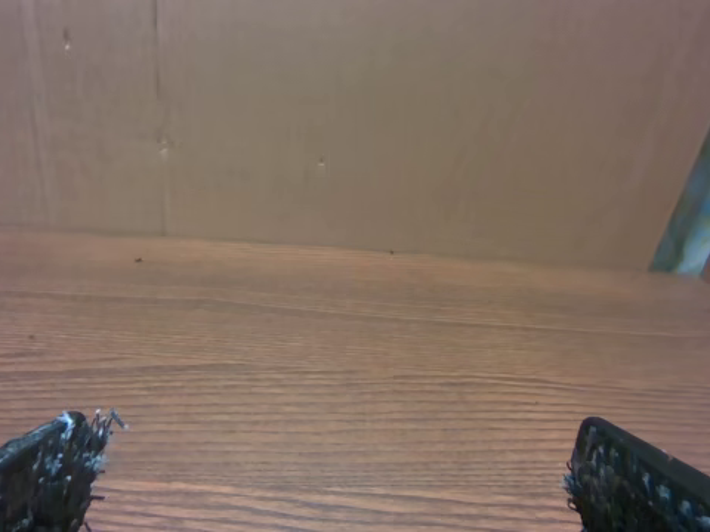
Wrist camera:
Q: For this image, determine the depth of pixel (667, 76).
Options: 0.327 m | 0.574 m
A: 0.574 m
Q: Give me the depth of the plain brown wall seen at (391, 118).
Options: 0.114 m | 0.335 m | 0.576 m | 0.195 m
A: 0.576 m
Q: When you look at this picture and think about how far things are from the camera, which would you say is nearer, pixel (264, 330) or pixel (190, 280)?
Options: pixel (264, 330) | pixel (190, 280)
A: pixel (264, 330)
Q: How far is pixel (190, 280) to the plain brown wall seen at (391, 118)?
Options: 0.159 m | 0.300 m
A: 0.300 m
